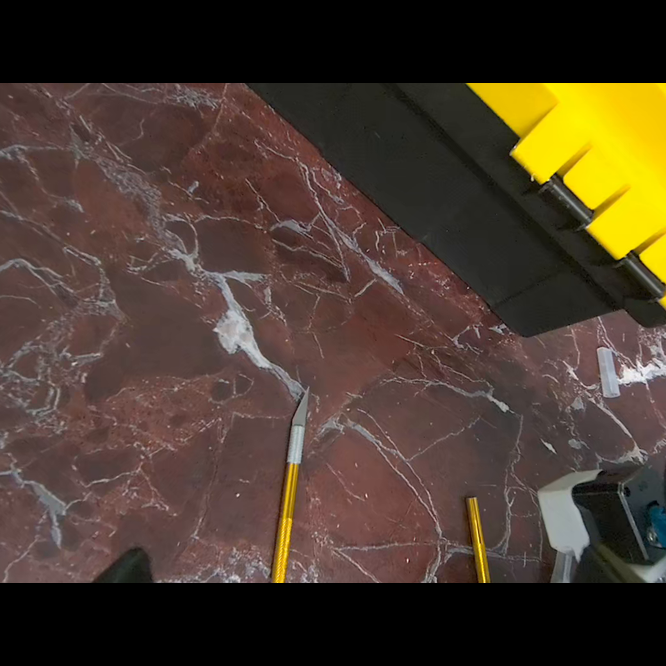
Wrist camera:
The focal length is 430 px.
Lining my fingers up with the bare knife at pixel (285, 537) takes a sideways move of 0.042 meters left.
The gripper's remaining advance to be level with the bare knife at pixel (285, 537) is 0.099 meters.
